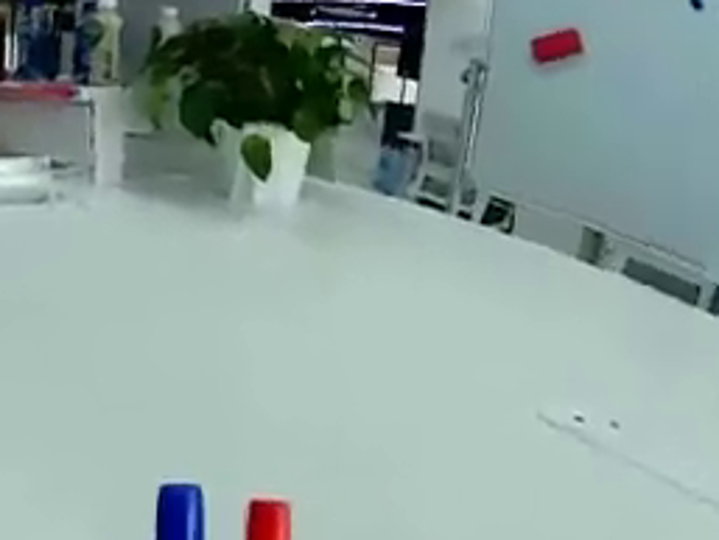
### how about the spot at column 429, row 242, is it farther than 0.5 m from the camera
yep

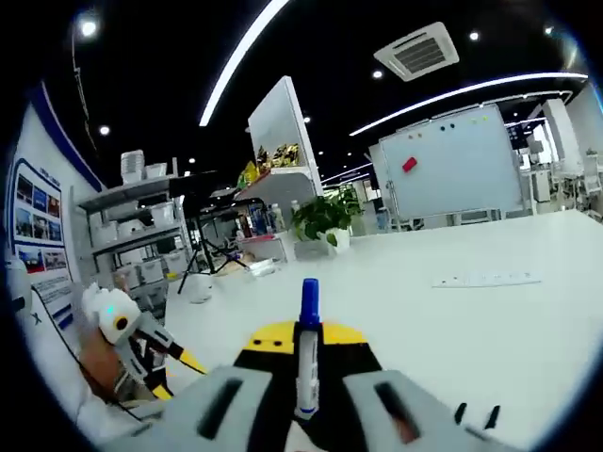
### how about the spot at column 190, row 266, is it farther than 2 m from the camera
nope

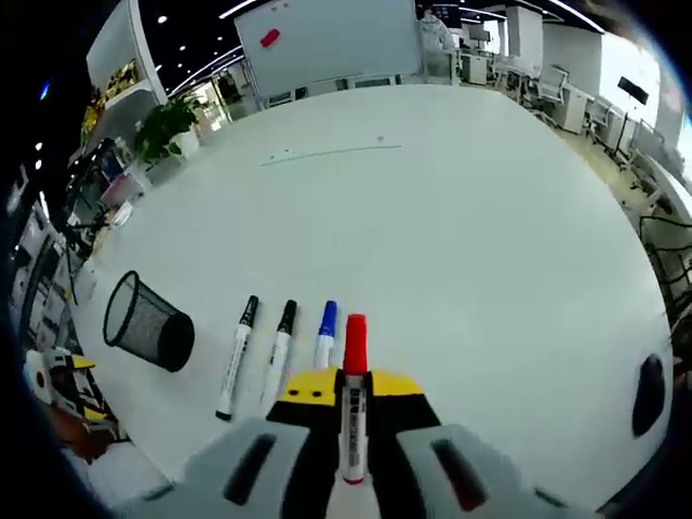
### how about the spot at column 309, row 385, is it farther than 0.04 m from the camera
yep

